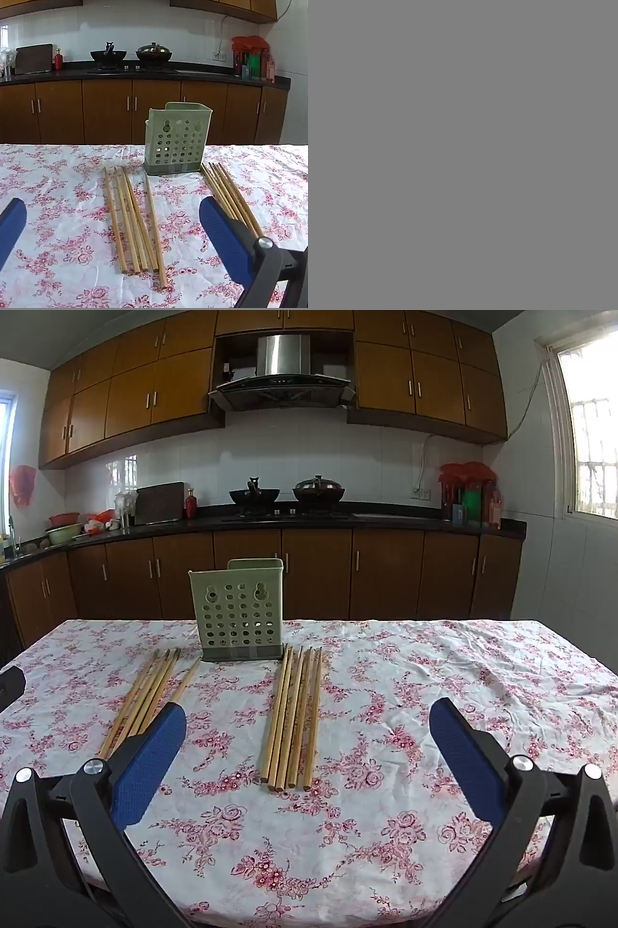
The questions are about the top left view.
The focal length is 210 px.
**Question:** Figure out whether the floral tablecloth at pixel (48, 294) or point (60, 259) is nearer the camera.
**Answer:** floral tablecloth at pixel (48, 294)

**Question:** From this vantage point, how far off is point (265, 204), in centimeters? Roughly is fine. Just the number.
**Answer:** 37

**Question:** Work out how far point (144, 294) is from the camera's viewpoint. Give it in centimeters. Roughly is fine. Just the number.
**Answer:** 20

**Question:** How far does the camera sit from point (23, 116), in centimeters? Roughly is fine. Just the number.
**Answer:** 143

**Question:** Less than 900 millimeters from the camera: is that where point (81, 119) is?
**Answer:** No.

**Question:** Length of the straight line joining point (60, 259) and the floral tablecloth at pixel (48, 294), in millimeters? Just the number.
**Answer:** 57

